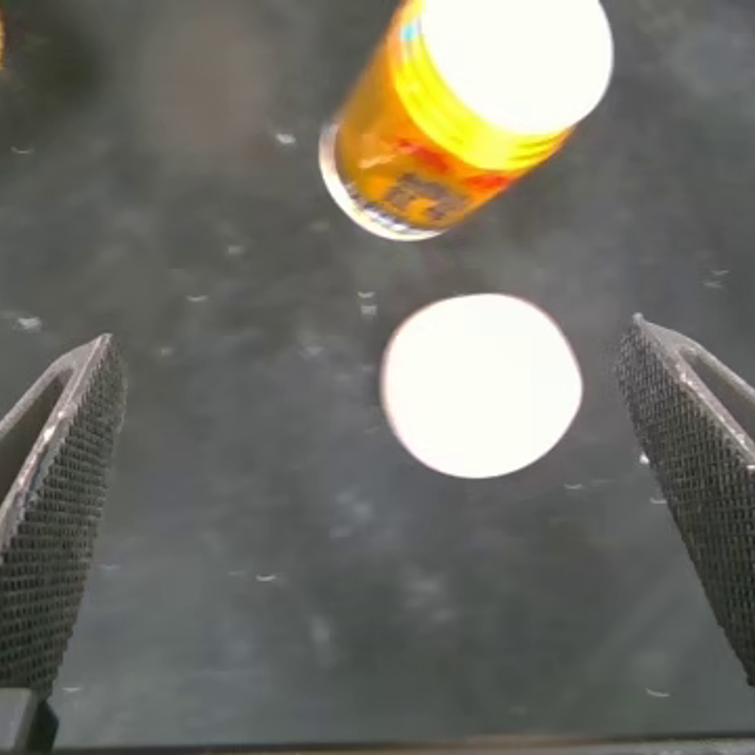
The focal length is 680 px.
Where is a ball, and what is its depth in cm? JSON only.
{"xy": [483, 386], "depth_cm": 23.9}
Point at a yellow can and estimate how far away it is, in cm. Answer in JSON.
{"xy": [466, 105], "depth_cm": 19.0}
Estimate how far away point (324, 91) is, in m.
0.276
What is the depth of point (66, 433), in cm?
9.5
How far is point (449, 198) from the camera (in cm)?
23.6
